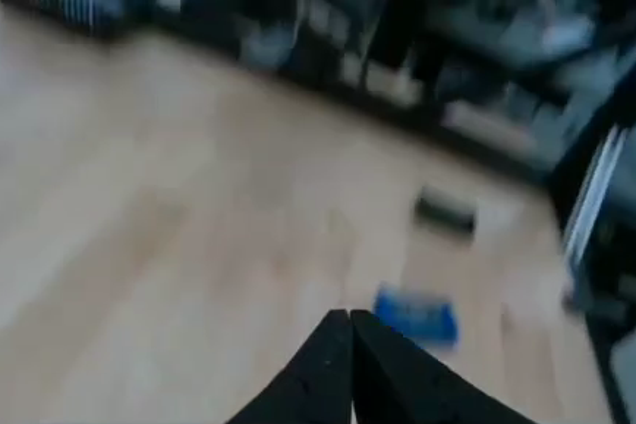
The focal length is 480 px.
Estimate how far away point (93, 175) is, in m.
0.38
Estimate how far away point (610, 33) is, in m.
0.50
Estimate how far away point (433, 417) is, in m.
0.06
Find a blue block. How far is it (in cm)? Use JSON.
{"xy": [418, 314], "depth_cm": 36.3}
